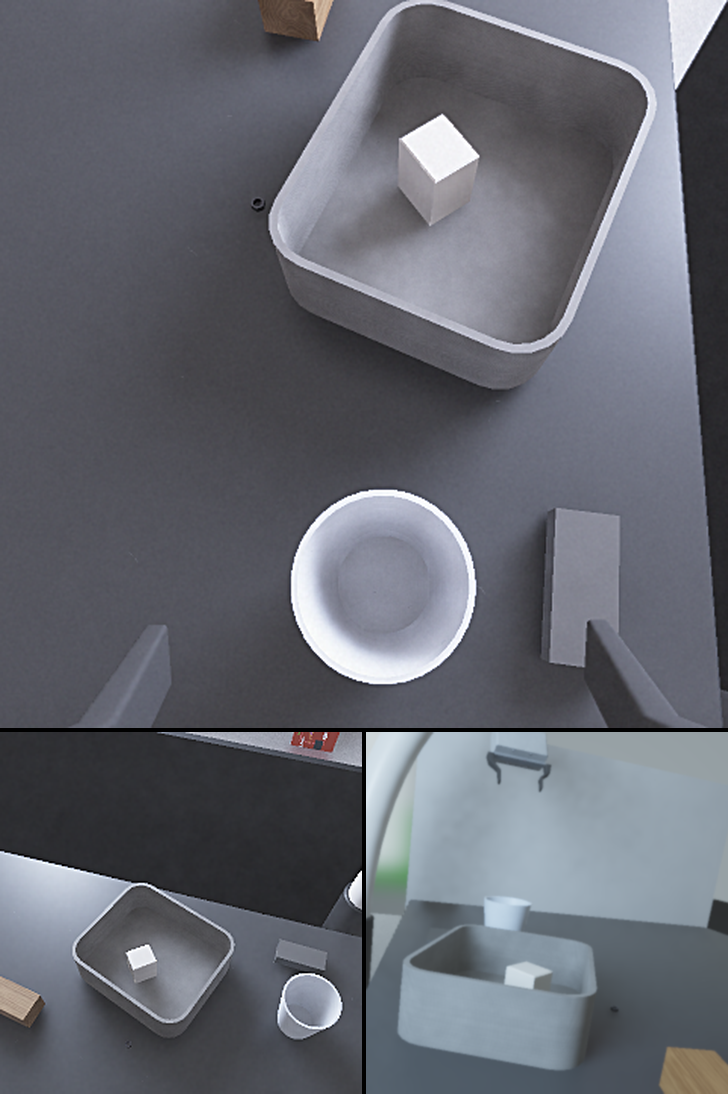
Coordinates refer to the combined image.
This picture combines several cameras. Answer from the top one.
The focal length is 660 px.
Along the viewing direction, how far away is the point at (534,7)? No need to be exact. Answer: The estimated depth of the point at (534,7) from the camera is 22 inches.
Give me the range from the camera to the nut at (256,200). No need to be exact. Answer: The photo places the nut at (256,200) at a depth of 20 inches.
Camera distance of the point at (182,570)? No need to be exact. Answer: The camera's distance to the point at (182,570) comes out to 17 inches.
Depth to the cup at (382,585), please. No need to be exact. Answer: Measured from the camera, the cup at (382,585) is 16 inches away.
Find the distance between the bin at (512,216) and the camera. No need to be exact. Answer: The depth of the bin at (512,216) is 20 inches.
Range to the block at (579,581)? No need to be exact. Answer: From the look of it, the block at (579,581) is 16 inches from the camera.
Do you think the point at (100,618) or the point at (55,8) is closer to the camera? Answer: Between the point at (100,618) and the point at (55,8), the one closer to the camera is the point at (100,618).
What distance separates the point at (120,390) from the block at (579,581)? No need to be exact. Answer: The estimated distance from the block at (579,581) to the point at (120,390) is 13 inches.
